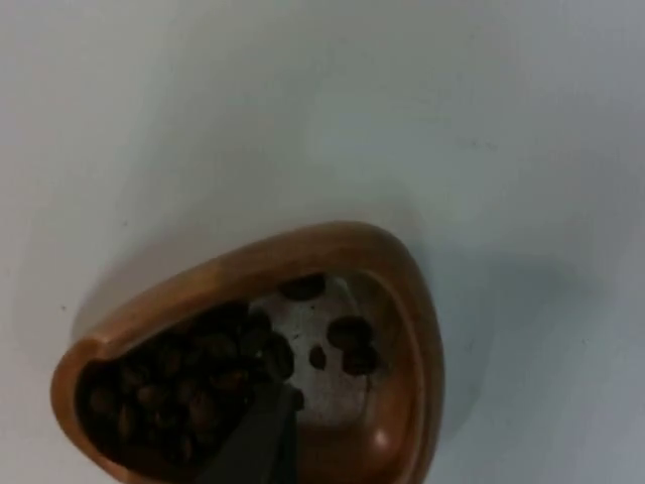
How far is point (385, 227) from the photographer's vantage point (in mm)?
163

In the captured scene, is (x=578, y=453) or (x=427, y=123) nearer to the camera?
(x=427, y=123)

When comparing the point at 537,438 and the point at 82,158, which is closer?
the point at 82,158

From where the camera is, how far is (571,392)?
0.576 feet

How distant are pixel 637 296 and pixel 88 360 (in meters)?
0.145

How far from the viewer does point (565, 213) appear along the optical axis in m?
0.165

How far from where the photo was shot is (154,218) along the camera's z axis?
158 millimetres

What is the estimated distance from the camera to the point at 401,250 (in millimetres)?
162

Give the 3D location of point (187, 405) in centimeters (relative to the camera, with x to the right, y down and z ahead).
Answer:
(-3.4, 3.7, 15.5)

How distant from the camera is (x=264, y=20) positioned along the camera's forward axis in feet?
0.494

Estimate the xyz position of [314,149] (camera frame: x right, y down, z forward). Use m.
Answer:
(-0.002, -0.028, 0.157)

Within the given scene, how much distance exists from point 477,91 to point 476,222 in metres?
0.034

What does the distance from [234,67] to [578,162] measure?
9.2 cm

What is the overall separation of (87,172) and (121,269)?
2.6 centimetres

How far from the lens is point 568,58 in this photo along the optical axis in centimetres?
15.7

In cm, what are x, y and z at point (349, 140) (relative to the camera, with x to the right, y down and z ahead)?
(0.7, -3.1, 15.8)

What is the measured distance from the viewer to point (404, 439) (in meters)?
0.156

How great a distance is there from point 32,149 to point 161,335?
2.20 inches

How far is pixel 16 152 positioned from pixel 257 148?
5.9 cm

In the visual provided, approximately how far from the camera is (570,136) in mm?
161
